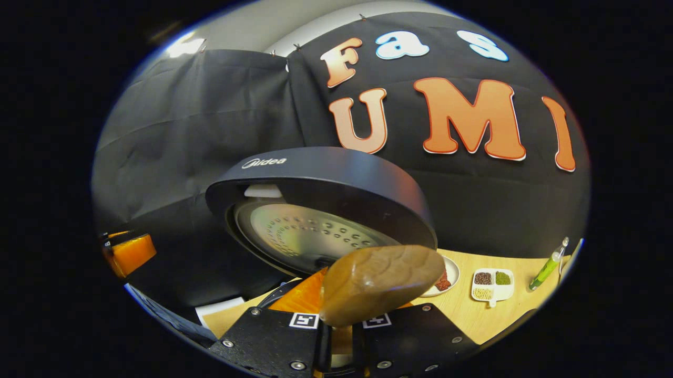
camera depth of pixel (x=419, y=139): 0.511 m
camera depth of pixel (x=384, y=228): 0.084 m
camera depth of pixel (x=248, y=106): 0.727 m
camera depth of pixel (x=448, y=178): 0.486 m
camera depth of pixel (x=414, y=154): 0.546 m
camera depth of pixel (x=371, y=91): 0.554 m
